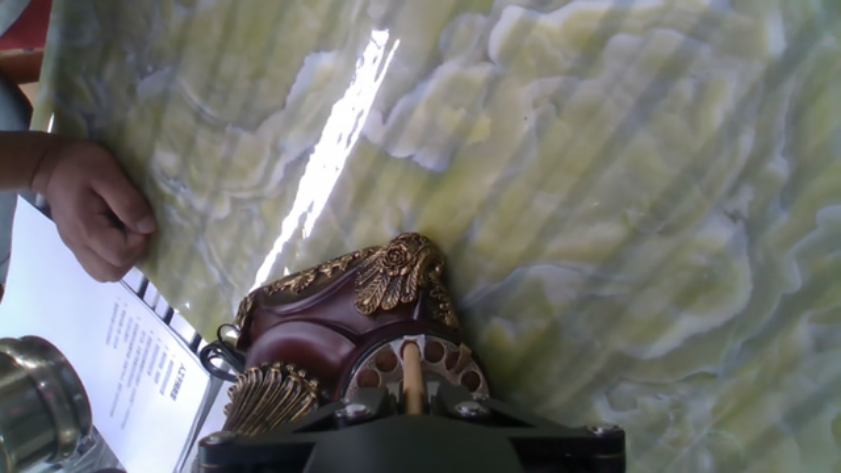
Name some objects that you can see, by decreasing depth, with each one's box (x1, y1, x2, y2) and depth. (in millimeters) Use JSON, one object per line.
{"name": "white printed paper", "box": [0, 200, 209, 473], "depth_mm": 613}
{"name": "shiny metal cup", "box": [0, 336, 92, 473], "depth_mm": 241}

